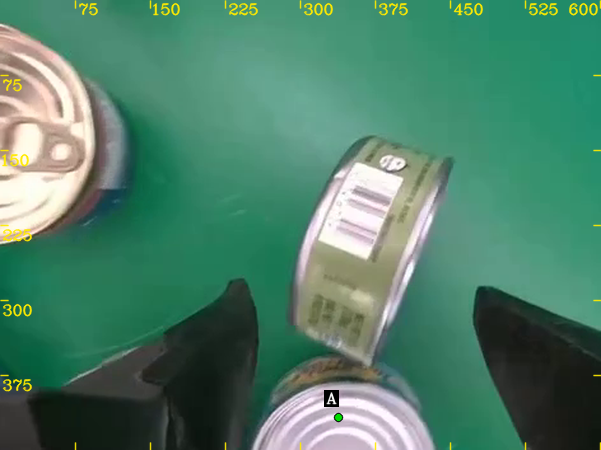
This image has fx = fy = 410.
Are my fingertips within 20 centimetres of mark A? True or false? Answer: True
